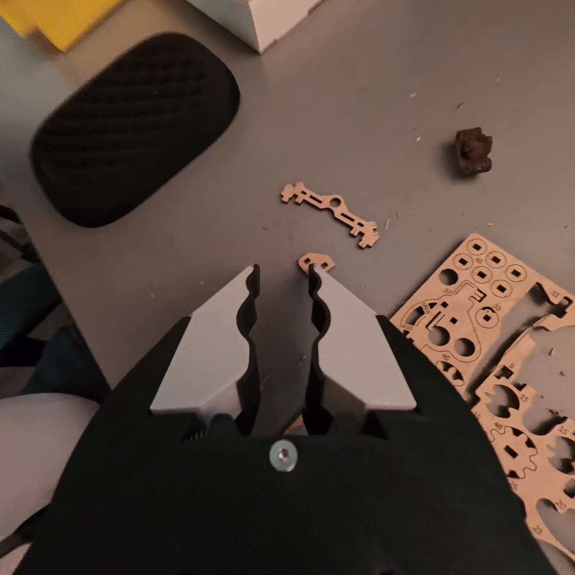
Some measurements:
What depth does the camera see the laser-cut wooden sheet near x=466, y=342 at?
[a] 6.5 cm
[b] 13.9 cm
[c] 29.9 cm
[b] 13.9 cm
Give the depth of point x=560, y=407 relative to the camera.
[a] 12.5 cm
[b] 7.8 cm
[a] 12.5 cm
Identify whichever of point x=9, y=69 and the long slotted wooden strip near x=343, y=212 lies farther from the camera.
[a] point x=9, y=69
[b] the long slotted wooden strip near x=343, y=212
[a] point x=9, y=69
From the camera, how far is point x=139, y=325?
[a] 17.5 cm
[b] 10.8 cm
[a] 17.5 cm
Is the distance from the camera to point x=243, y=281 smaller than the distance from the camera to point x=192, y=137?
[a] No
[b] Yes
[b] Yes
